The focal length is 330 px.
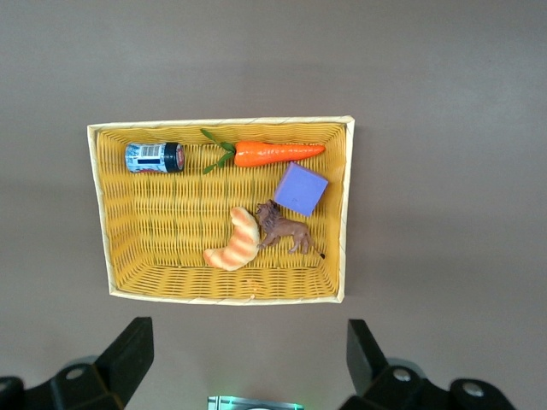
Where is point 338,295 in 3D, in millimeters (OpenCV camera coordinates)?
(99, 142, 524)

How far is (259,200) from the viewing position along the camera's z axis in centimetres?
56.0

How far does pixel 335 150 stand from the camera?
0.508m

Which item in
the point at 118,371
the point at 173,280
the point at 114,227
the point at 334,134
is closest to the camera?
the point at 118,371

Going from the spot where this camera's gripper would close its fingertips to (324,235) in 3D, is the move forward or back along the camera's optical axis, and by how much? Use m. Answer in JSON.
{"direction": "forward", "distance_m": 0.394}

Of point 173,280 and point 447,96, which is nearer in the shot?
point 447,96

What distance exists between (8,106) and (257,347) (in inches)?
23.67

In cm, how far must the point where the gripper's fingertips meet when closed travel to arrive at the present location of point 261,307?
46.4

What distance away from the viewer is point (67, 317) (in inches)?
24.71

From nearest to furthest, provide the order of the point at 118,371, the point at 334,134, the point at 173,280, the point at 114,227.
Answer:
the point at 118,371 → the point at 334,134 → the point at 114,227 → the point at 173,280

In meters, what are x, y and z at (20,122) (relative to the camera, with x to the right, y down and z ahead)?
(-0.426, -0.140, 0.546)

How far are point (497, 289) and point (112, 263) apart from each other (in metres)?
0.667

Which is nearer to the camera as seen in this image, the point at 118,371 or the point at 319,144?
the point at 118,371

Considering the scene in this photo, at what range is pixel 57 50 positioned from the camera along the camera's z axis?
1.703 feet

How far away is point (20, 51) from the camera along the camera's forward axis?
0.521 meters

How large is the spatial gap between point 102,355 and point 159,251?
495mm

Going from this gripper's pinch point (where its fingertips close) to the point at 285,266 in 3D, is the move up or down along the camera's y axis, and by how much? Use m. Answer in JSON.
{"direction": "down", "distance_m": 0.045}

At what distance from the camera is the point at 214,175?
0.553m

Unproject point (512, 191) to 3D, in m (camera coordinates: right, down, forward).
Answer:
(0.393, -0.024, 0.544)

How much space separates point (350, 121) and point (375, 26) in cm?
16.0

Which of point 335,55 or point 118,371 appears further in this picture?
point 335,55

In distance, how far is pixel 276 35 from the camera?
1.651ft

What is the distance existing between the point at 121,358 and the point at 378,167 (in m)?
0.494

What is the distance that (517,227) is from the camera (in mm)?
557

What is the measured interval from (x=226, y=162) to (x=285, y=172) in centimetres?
10.1

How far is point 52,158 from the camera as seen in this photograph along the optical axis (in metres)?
0.558

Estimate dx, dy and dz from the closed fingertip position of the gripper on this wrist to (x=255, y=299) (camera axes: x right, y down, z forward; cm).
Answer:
(-2.1, 9.2, 37.4)
